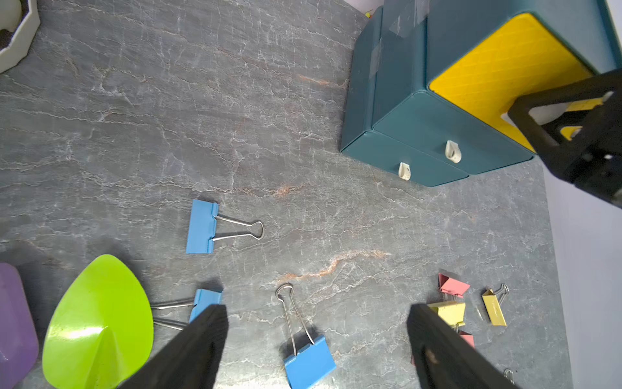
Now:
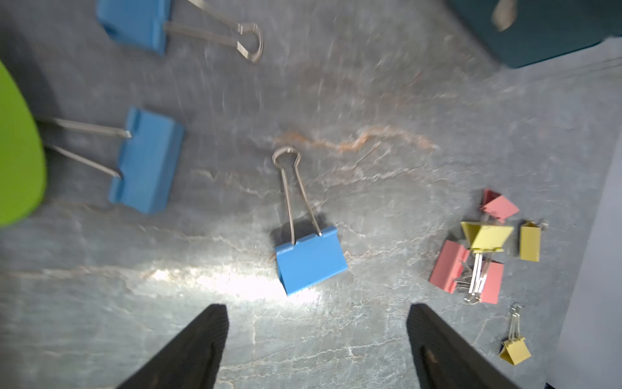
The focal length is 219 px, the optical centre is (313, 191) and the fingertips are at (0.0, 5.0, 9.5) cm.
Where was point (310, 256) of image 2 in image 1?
[308, 362]
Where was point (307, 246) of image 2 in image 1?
[305, 354]
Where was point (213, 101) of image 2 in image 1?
[239, 269]
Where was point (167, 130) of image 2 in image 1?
[214, 297]
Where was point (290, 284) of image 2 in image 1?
[296, 387]
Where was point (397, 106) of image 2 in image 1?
[353, 235]
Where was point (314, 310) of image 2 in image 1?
out of view
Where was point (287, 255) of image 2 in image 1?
[292, 365]
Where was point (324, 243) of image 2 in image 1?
[316, 349]
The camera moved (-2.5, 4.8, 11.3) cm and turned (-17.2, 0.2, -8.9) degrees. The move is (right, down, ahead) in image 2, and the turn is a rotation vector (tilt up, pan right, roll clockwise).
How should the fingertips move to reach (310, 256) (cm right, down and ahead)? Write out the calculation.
In image 1: (308, 362)
Lens distortion: small, but non-square pixels can throw off triangulation
Depth by eye ≈ 16.6 cm
Right of the camera ≈ -0.3 cm
Down from the camera ≈ 4.6 cm
From the fingertips = (right, down, depth) − fingertips = (-0.3, 4.6, 16.6) − (0.0, 5.0, 9.5) = (-0.3, -0.4, 7.1) cm
Would the fingertips close on that exact spot? no
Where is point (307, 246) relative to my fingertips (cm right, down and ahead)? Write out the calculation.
In image 1: (305, 354)
Lens distortion: small, but non-square pixels can throw off triangulation
Depth by eye ≈ 16.6 cm
Right of the camera ≈ -0.4 cm
Down from the camera ≈ 3.9 cm
From the fingertips = (right, down, depth) − fingertips = (-0.4, 3.9, 16.6) − (0.0, 5.0, 9.5) = (-0.4, -1.1, 7.1) cm
Would the fingertips close on that exact spot? no
